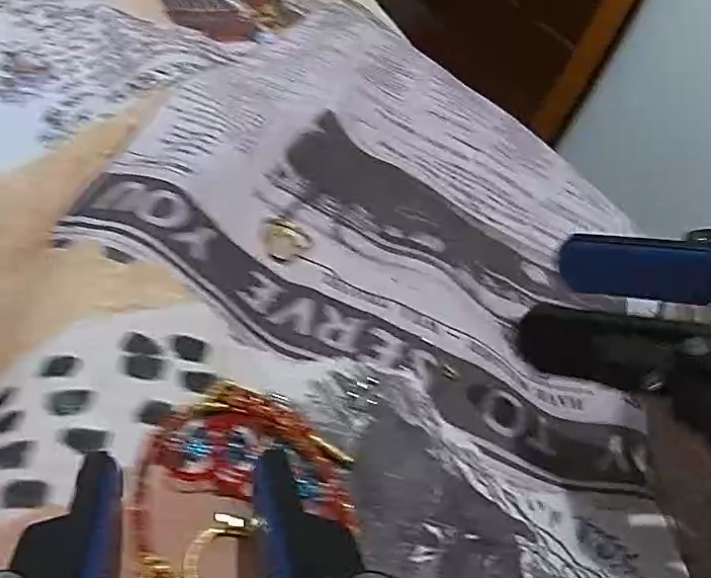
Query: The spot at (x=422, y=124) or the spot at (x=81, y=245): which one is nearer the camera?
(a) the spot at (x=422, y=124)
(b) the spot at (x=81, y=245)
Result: b
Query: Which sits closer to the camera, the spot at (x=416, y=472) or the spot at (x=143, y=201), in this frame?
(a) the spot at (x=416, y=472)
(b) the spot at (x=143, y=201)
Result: a
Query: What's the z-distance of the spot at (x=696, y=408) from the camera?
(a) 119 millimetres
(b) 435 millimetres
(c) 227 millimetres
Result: a
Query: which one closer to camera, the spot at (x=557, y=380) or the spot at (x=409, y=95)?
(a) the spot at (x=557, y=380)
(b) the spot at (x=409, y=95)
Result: a
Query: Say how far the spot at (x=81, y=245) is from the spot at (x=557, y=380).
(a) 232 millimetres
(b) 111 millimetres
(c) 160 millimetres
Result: c
